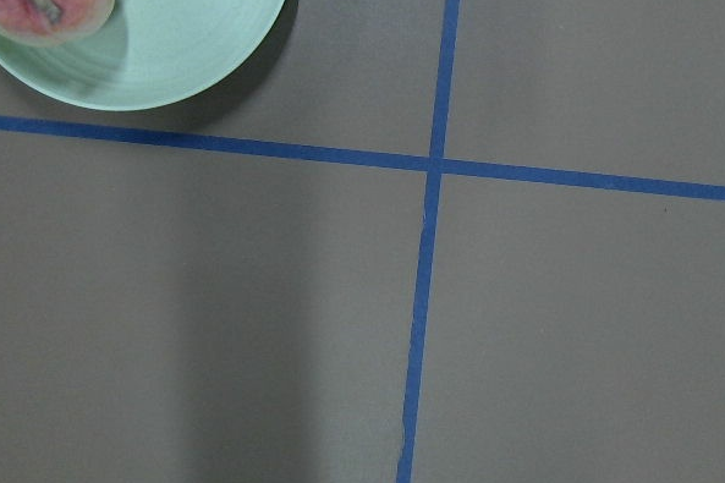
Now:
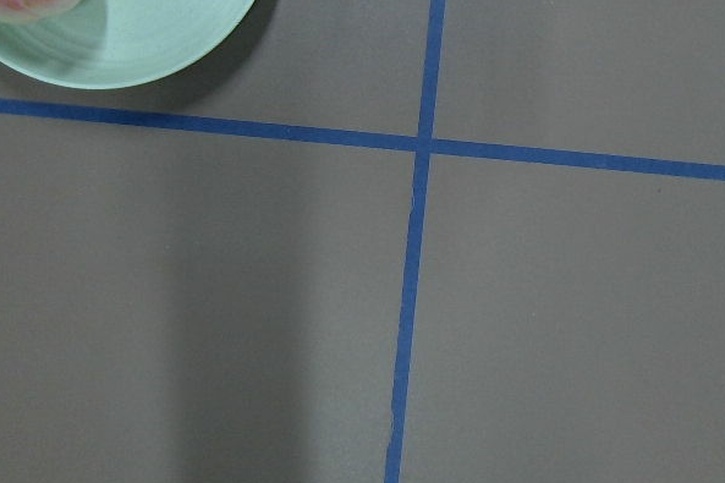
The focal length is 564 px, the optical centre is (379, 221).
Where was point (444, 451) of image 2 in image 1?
[453, 464]
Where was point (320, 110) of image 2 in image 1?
[335, 131]
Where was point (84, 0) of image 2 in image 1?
[107, 24]
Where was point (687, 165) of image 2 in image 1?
[692, 186]
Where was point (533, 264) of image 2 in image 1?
[541, 282]
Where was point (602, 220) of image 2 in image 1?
[608, 239]
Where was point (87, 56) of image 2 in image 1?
[108, 78]
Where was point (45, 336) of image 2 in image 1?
[65, 350]
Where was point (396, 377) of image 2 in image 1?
[407, 391]
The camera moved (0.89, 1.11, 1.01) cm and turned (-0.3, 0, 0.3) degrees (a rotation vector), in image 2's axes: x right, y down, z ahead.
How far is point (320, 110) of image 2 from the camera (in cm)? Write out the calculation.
Match in image 1: (335, 131)
Lens distortion: small
Without the rotation = (335, 131) rotated by (0.3, 0, -0.3) degrees = (334, 128)
Disparity in y = 128 - 110 = 18 px
Pixels from centre = 128 - 221 = -93 px
Depth = (focal length * move down - pixels from centre * move ahead) / disparity = (564 * 1.11 - (-93) * 1.01) / 18 = (626.04 - (-93.93)) / 18 = 719.97 / 18 = 40.0 cm
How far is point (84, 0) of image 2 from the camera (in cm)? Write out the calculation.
Match in image 1: (107, 24)
Lens distortion: small
Without the rotation = (107, 24) rotated by (0.3, 0, -0.3) degrees = (105, 22)
Disparity in y = 22 - 0 = 22 px
Pixels from centre = 22 - 221 = -199 px
Depth = (focal length * move down - pixels from centre * move ahead) / disparity = (564 * 1.11 - (-199) * 1.01) / 22 = (626.04 - (-200.99)) / 22 = 827.03 / 22 = 37.6 cm
